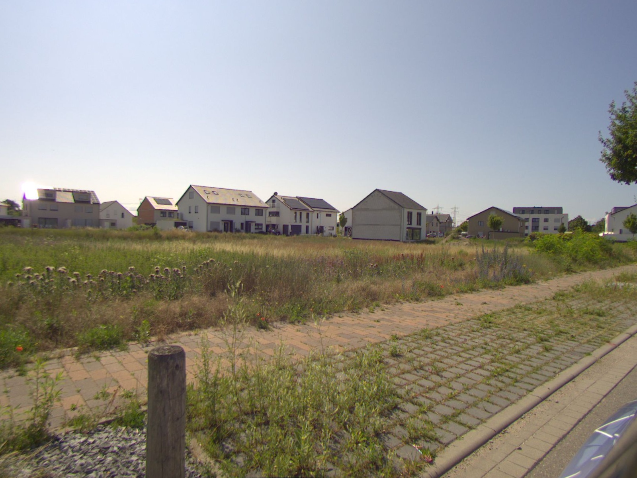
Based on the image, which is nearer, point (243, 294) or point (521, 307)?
point (243, 294)

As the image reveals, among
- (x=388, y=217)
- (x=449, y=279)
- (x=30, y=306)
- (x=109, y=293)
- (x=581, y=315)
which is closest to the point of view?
(x=30, y=306)

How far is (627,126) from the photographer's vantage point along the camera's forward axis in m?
12.6

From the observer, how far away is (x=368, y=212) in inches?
3072

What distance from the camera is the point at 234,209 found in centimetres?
7629

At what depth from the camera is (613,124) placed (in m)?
13.3

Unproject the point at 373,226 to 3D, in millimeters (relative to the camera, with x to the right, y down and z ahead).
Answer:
(10419, -2397, 77184)

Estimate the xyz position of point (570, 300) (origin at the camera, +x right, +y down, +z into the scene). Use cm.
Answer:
(558, 132, 926)

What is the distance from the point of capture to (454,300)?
27.7 feet

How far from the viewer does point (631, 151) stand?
12.6 metres

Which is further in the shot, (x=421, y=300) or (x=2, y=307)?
(x=421, y=300)

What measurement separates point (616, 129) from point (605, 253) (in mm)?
8680

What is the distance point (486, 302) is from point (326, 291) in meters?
3.51

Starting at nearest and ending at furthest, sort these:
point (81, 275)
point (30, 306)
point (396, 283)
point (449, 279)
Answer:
point (30, 306), point (81, 275), point (396, 283), point (449, 279)

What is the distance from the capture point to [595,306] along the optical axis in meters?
8.53

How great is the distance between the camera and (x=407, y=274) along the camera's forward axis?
9.97m

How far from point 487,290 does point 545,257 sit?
9283 millimetres

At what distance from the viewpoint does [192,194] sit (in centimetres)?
7626

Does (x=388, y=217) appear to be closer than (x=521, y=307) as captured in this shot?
No

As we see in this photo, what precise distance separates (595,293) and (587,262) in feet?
32.3

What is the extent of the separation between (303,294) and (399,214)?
67.9 metres

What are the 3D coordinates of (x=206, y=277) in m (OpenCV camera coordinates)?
(-2.01, 0.66, 6.91)

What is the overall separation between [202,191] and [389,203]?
35.4 metres
